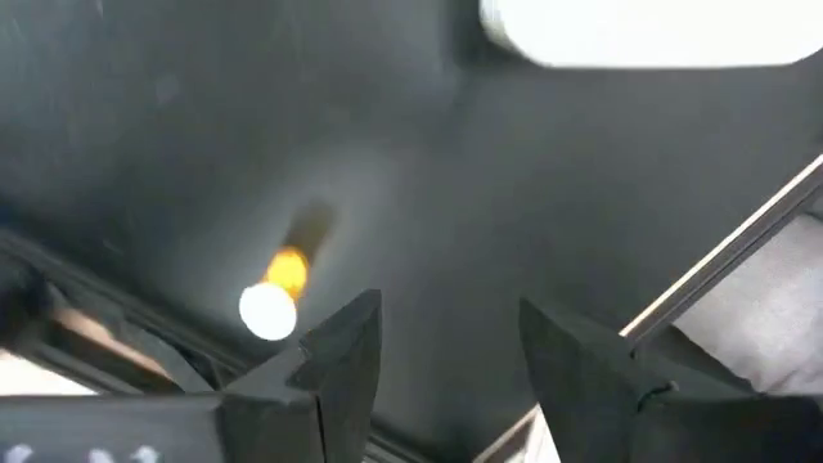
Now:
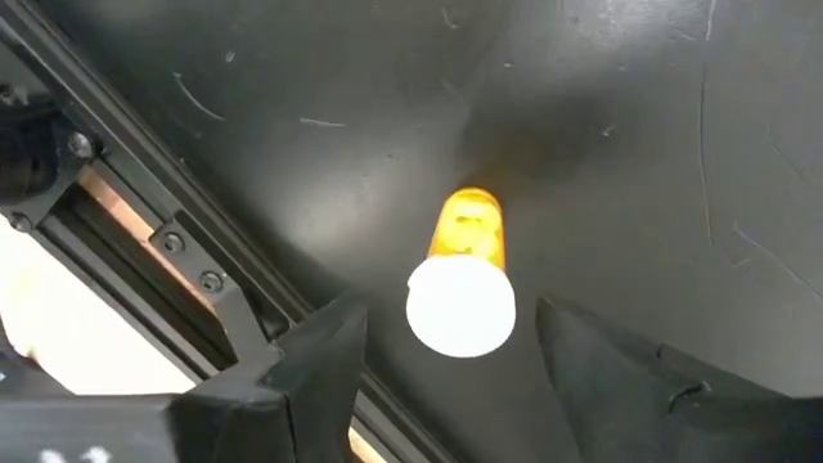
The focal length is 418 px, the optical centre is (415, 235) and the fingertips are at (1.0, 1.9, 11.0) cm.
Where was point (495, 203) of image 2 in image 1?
[299, 255]
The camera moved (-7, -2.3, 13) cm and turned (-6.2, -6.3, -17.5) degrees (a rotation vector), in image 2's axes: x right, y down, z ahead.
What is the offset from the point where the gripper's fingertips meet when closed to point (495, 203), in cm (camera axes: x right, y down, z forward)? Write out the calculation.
In image 1: (299, 255)
Lens distortion: small
With the camera's turn undone = (299, 255) rotated by (6.2, 6.3, 17.5) degrees = (352, 182)
Disparity in x = 352 - 495 = -143 px
Pixels from centre = 352 - 415 = -63 px
Depth = (focal length * move right - pixels from centre * move ahead) / disparity = (418 * (-7) - (-63) * 13) / (-143) = (-2926 - (-819)) / (-143) = -2107 / (-143) = 14.7 cm
Right of the camera = (x - centre x) * depth / focal length = (495 - 415) * 14.7 / 418 = 2.8 cm
Down from the camera = (y - centre y) * depth / focal length = (203 - 235) * 14.7 / 418 = -1.1 cm
Offset = (right, down, depth) - fingertips = (2.8, -1.1, 14.7) - (1.0, 1.9, 11.0) = (1.8, -3.0, 3.7) cm
Would closing now pinch that exact spot? no
